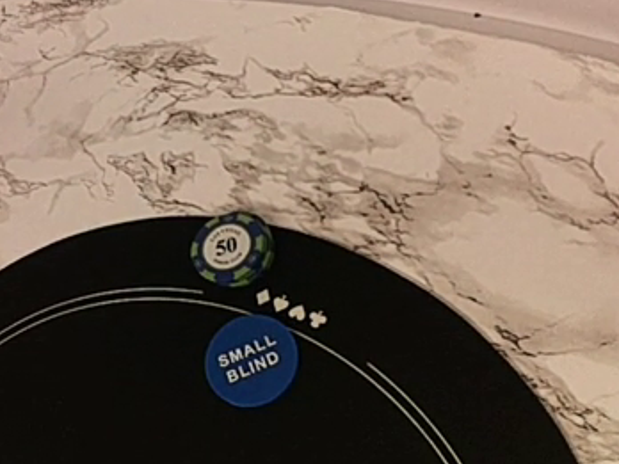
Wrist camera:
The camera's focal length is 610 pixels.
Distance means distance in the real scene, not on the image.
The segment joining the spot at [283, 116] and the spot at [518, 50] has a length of 6 in.
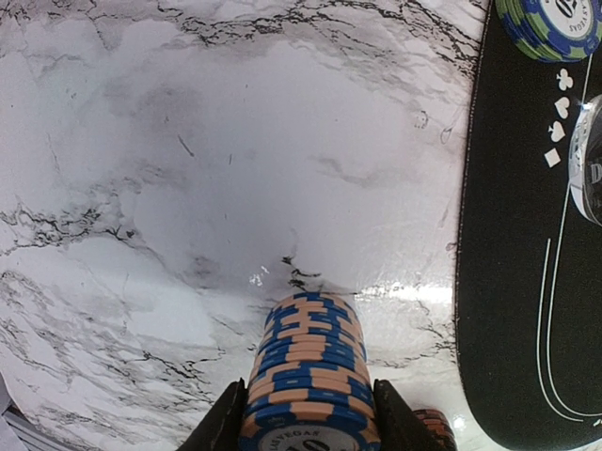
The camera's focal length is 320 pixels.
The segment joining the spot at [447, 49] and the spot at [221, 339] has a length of 6 in.
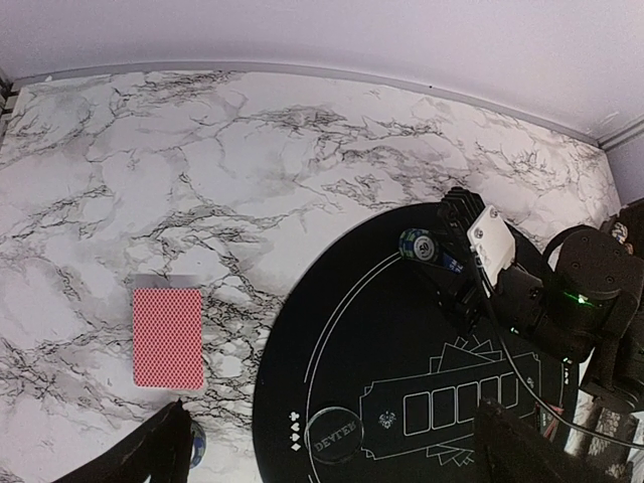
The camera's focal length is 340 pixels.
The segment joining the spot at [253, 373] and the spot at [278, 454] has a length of 3 in.
